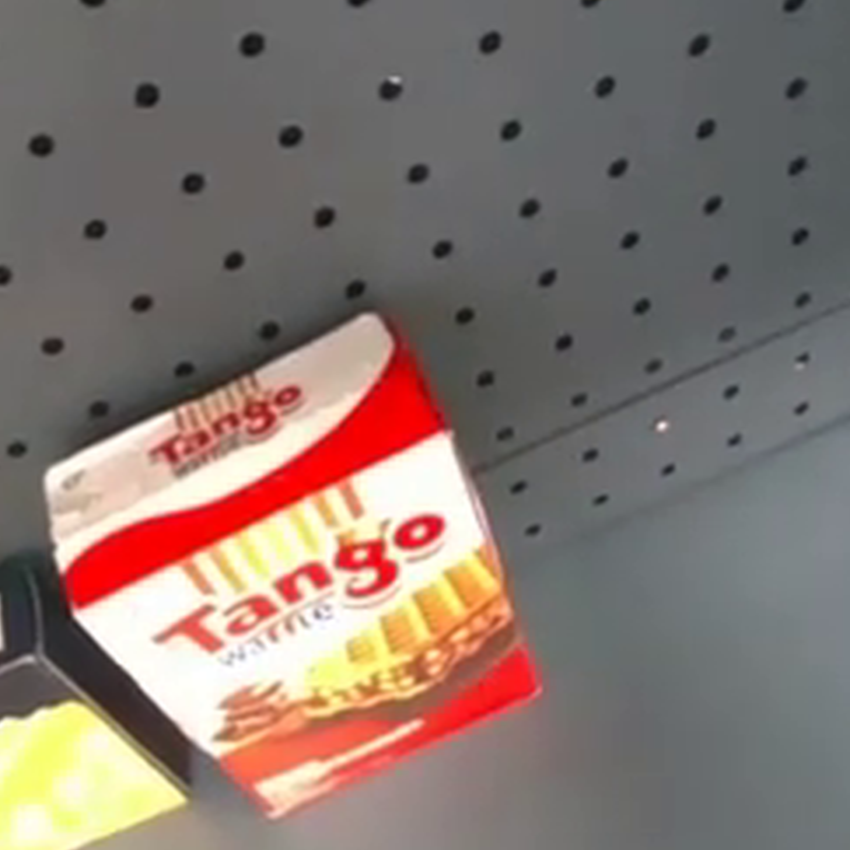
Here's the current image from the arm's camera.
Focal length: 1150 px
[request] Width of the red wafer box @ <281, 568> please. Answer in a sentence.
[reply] To fit around the red wafer box @ <281, 568>, the fingers should spread 98 mm.
